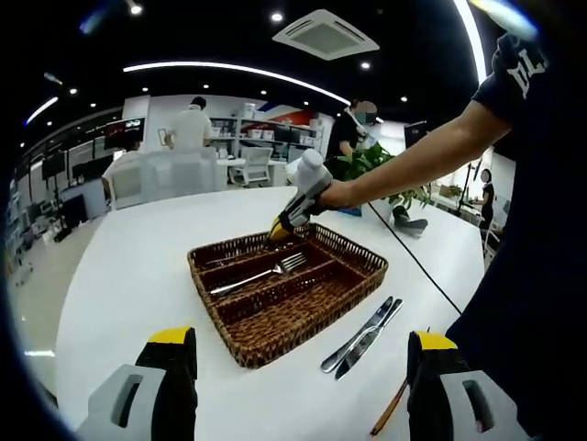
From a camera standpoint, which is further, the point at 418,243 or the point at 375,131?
the point at 375,131

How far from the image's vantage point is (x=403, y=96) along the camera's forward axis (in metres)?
2.967

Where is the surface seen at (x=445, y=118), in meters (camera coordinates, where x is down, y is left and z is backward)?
(-2.837, -3.355, -3.022)

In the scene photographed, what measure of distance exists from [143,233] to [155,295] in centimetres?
31.3

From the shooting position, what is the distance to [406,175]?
27.4cm

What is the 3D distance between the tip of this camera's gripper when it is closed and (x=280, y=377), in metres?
0.143

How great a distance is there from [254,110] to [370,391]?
4878 millimetres

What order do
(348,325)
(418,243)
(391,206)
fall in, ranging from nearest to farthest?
(348,325) → (418,243) → (391,206)

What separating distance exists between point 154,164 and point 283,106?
15.170 feet

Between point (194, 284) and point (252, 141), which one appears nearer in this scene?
point (194, 284)

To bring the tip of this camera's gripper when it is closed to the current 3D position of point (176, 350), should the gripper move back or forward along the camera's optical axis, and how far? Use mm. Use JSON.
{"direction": "back", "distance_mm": 60}

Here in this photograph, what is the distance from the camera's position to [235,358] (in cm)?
19.6

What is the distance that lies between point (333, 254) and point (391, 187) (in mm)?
240

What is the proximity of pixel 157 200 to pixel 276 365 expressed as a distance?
0.973 m

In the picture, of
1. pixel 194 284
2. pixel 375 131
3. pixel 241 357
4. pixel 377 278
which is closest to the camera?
pixel 241 357

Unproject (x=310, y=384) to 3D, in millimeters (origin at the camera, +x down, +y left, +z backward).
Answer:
(181, -8, -189)

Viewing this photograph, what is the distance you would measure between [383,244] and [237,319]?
499mm

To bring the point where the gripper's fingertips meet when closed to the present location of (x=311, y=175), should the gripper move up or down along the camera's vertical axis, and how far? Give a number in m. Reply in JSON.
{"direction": "up", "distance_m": 0.159}

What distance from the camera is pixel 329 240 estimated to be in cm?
51.2

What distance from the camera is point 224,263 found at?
0.378 metres

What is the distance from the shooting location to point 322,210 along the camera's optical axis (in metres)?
0.385

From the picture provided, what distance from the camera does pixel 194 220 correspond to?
58.4 centimetres

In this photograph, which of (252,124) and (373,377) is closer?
(373,377)

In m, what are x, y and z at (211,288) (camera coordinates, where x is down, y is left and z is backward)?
(0.089, 0.161, -0.300)

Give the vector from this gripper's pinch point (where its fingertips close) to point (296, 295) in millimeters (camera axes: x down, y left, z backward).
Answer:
(51, 11, -205)

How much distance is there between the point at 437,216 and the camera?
3.747 feet

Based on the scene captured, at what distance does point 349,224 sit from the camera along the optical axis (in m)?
0.716
